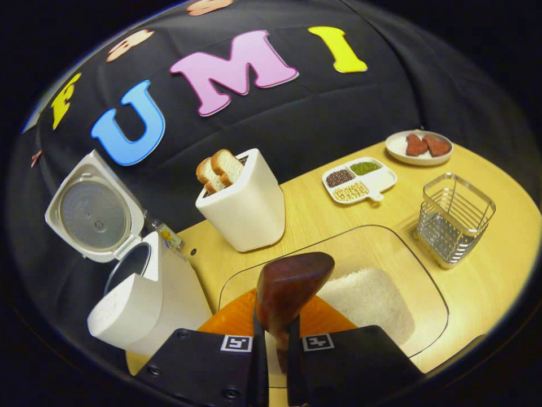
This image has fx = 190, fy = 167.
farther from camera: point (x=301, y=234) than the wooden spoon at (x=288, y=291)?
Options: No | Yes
Yes
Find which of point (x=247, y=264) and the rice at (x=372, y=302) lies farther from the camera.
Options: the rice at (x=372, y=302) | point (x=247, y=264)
point (x=247, y=264)
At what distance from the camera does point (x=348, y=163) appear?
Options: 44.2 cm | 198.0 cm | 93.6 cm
44.2 cm
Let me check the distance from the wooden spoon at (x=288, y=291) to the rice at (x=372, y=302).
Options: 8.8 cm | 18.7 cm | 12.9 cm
18.7 cm
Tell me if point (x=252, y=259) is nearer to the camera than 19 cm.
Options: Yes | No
No
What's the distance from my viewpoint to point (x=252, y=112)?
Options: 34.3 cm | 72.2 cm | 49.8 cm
49.8 cm
